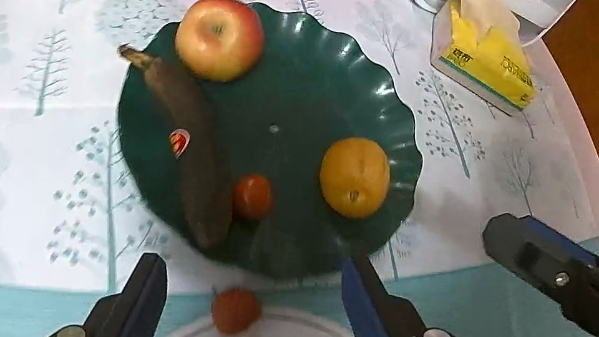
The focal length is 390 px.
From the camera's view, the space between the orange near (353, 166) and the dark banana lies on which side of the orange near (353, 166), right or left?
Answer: Left.
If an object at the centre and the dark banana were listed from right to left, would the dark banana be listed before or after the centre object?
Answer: After.
